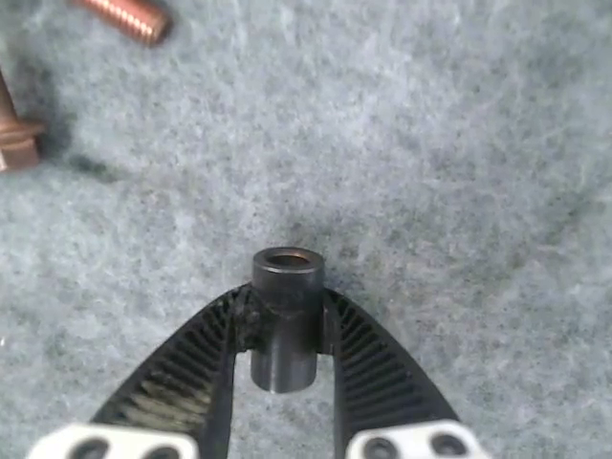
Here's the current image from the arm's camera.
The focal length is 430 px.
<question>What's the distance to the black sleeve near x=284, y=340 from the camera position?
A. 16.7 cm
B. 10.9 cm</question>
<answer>B</answer>
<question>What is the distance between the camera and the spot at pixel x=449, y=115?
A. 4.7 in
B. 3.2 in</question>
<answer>A</answer>
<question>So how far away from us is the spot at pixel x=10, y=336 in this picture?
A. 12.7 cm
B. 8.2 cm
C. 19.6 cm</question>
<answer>A</answer>
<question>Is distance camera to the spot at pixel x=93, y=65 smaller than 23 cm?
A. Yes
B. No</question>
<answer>A</answer>
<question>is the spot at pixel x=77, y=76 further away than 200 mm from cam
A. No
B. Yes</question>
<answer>A</answer>
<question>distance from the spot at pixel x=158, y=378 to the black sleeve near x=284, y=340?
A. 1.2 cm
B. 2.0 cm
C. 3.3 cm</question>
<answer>C</answer>
